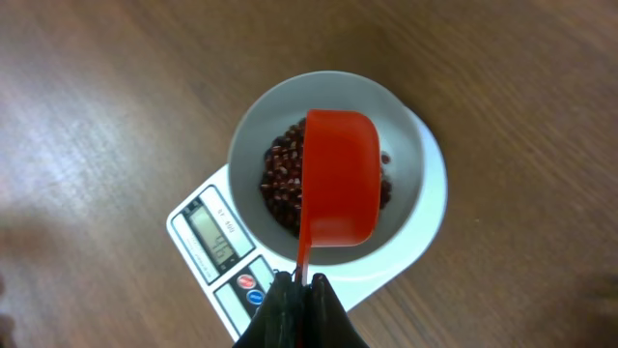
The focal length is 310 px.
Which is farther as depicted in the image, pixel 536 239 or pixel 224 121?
pixel 224 121

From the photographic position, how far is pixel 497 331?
0.762 feet

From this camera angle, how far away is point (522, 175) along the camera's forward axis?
0.247 metres

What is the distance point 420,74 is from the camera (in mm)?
274

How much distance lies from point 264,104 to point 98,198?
0.738ft

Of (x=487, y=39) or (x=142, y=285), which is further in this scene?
(x=142, y=285)

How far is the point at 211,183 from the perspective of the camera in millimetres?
271

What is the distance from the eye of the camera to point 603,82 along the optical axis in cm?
24.7

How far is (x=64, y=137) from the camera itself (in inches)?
13.17

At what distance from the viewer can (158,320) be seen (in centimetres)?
28.3

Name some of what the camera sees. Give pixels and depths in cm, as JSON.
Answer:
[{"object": "round white bowl", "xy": [406, 145], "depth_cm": 19.9}, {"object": "orange-red plastic scoop", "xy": [337, 179], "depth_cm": 10.0}]

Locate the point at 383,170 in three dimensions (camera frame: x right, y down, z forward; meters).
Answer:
(0.055, -0.002, 0.223)

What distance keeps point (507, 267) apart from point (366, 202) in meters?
0.202

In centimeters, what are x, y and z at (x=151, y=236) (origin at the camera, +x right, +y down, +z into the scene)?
(-14.8, 6.0, 29.7)

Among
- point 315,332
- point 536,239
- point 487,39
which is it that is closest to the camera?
point 315,332

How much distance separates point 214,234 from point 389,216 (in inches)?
5.79

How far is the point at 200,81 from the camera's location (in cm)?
31.4

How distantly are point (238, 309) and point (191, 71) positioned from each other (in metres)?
0.232
